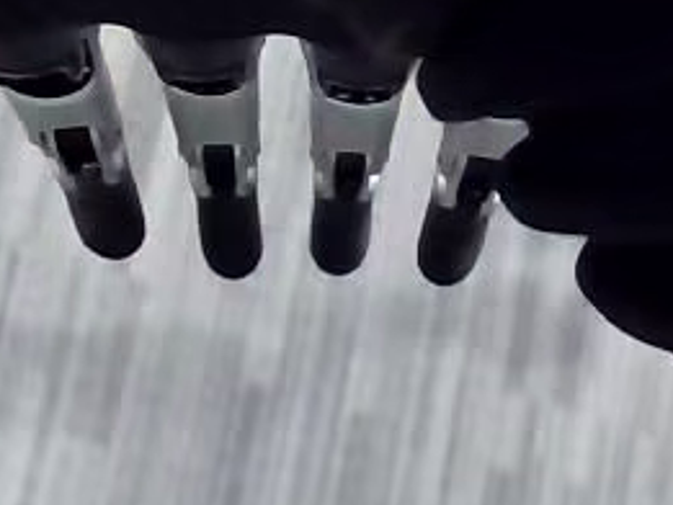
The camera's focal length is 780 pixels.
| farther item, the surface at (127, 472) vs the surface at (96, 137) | The surface at (127, 472) |
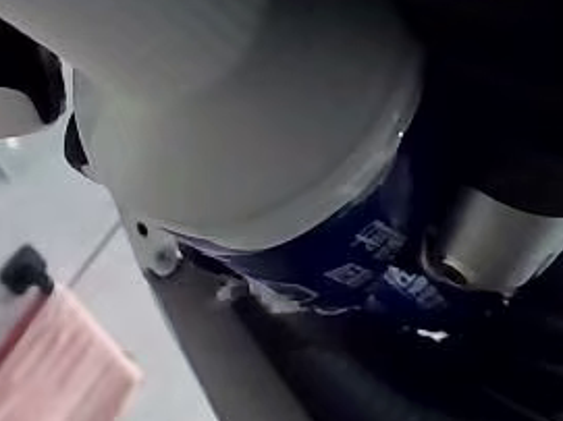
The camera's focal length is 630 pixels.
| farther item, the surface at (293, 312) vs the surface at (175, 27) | The surface at (293, 312) |
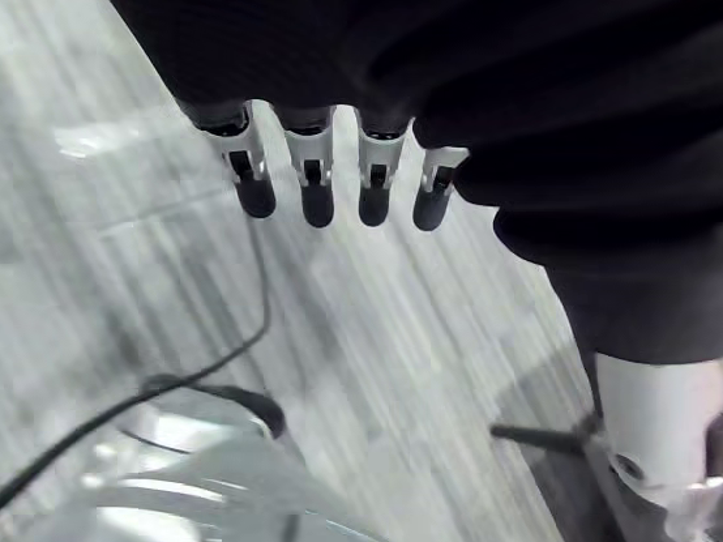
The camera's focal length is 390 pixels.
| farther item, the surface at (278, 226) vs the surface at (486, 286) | The surface at (486, 286) |
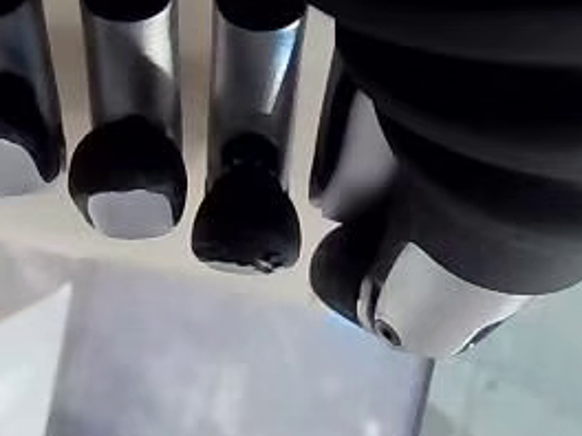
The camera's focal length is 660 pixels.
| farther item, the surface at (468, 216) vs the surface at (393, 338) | The surface at (393, 338) |
